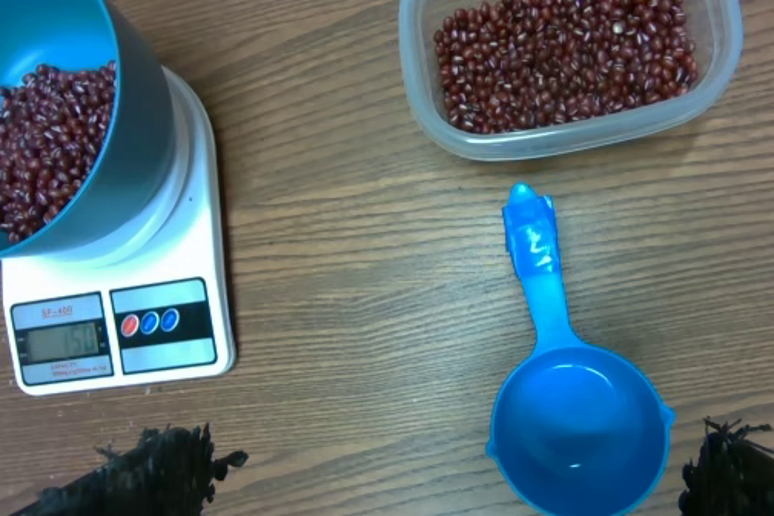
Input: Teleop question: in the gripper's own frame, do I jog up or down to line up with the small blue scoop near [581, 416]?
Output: down
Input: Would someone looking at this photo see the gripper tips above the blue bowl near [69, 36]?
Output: no
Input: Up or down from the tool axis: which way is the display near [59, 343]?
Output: down
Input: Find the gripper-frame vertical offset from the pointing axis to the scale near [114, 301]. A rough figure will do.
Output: down 8 centimetres
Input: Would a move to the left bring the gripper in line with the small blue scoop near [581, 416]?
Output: no
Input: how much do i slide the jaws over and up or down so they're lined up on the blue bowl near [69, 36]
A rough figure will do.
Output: left 24 centimetres / up 8 centimetres
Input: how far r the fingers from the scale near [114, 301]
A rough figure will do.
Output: 32 centimetres
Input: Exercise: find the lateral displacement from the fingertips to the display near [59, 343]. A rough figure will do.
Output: left 26 centimetres
